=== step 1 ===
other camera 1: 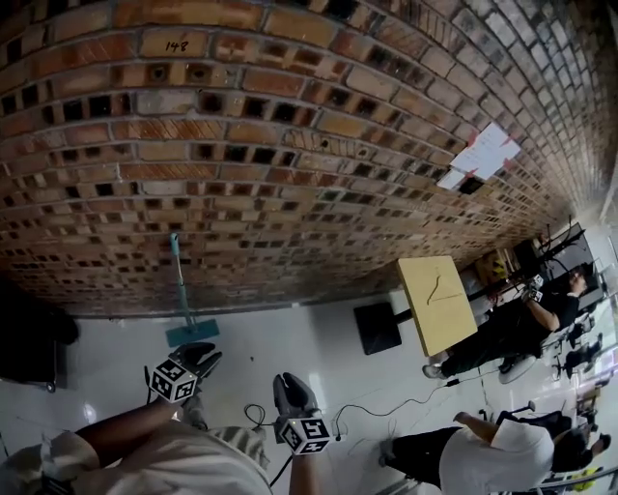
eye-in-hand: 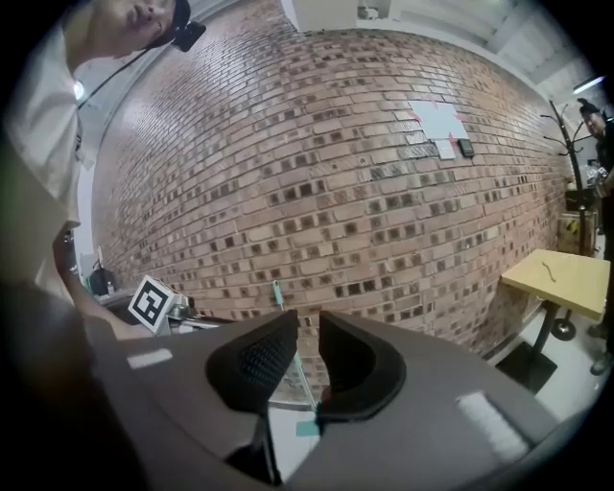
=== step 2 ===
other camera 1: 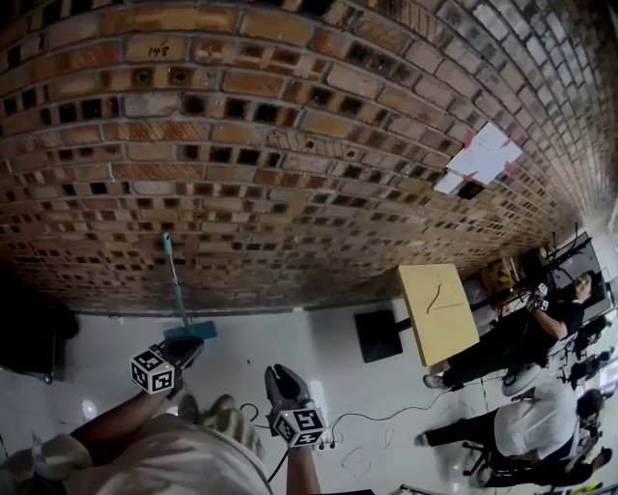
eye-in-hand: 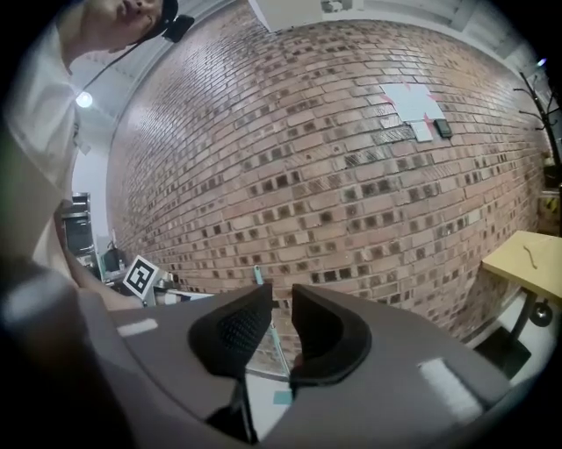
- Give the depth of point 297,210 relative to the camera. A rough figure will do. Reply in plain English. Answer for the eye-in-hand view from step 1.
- The camera is 55 centimetres from point 297,210.
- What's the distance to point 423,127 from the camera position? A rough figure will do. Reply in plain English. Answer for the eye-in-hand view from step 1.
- Looks like 43 centimetres.
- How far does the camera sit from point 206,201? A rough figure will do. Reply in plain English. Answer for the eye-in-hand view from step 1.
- Point 206,201 sits about 62 centimetres away.
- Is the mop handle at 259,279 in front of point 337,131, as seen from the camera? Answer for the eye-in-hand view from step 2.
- no
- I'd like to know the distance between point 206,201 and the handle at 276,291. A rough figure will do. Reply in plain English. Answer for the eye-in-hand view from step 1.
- ~55 centimetres
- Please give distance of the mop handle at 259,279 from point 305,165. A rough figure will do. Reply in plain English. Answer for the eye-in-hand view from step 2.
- Around 54 centimetres.
